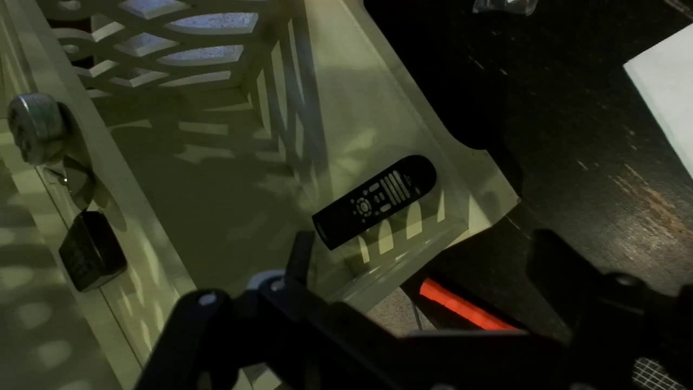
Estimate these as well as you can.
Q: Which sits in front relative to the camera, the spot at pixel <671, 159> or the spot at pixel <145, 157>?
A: The spot at pixel <671, 159>
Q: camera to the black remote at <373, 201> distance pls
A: 20.3 inches
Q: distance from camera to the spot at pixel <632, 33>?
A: 15.4 inches
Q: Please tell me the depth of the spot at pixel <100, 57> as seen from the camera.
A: 18.0 inches
